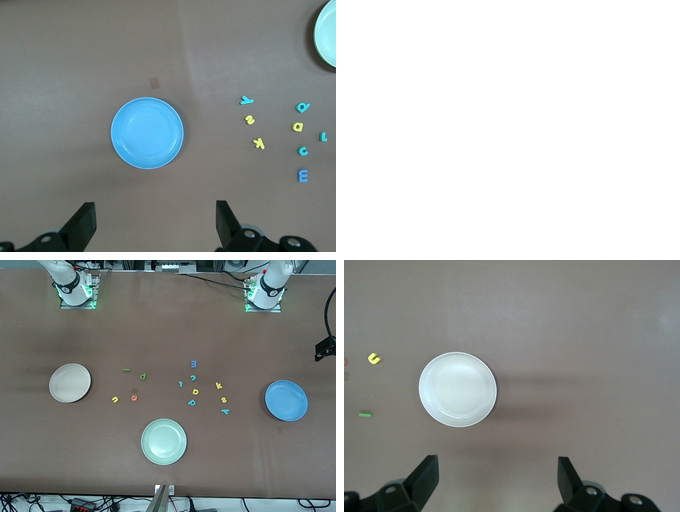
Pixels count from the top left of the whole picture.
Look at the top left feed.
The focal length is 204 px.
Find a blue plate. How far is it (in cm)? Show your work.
Location: (148, 133)
Edges: (110, 133), (184, 133)
Apparent size = 184 - 110 = 74 px
True size: about 20.0 cm
Distance = focal length * true size / apparent size = 204 * 20.0 / 74 = 55.1 cm
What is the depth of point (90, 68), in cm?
56.3
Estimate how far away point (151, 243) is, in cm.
61.8
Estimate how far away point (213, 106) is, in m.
0.569
